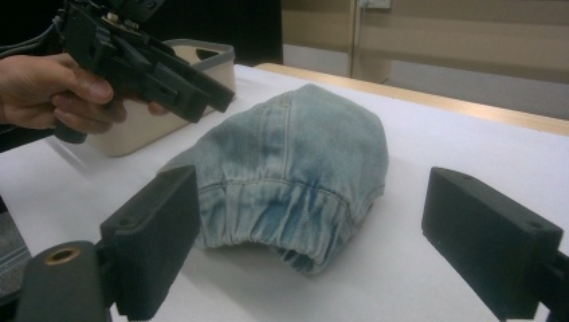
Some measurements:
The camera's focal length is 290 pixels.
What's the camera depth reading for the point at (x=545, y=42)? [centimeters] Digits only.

128.2

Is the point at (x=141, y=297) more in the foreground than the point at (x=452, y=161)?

yes

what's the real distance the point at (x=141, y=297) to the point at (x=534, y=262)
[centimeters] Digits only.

9.0

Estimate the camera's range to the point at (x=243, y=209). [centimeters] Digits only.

21.0

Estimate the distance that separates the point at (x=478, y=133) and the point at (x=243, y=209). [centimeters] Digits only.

36.7

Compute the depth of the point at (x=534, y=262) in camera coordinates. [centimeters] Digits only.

6.7

